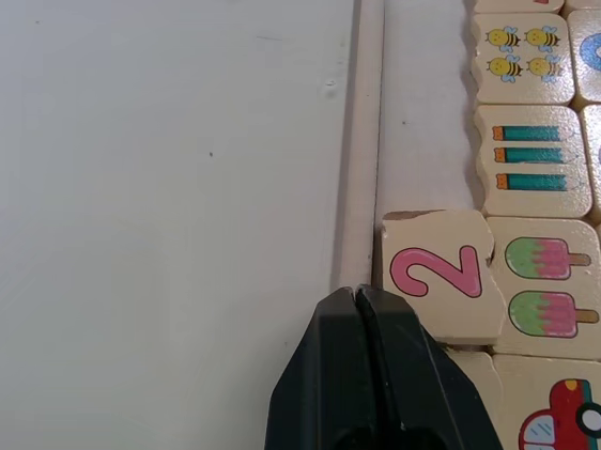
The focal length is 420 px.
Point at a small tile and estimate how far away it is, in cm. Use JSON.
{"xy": [522, 63], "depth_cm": 12.6}
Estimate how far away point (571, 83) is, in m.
0.121
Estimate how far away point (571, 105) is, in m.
0.123
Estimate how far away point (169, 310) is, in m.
0.113
